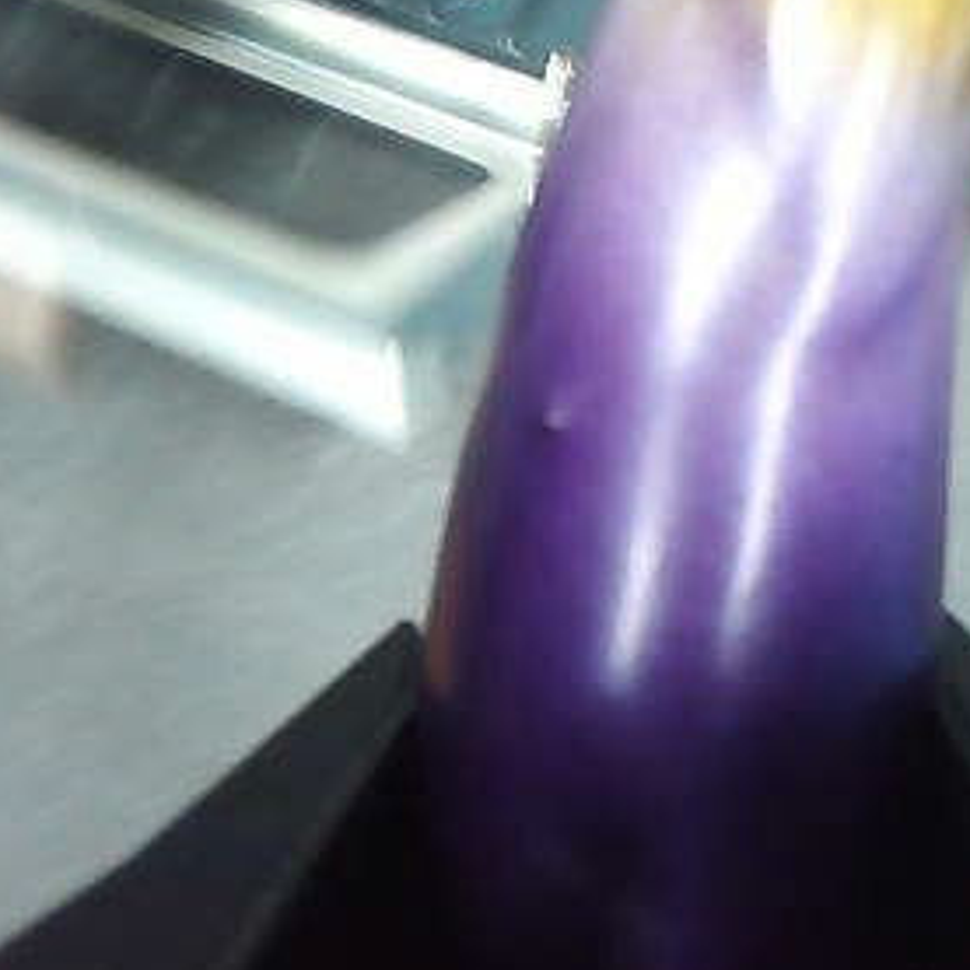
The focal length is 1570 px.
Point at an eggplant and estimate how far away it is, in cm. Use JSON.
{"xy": [691, 555], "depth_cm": 8.7}
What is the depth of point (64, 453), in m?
0.44
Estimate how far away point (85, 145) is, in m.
0.49
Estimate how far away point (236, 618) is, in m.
0.41
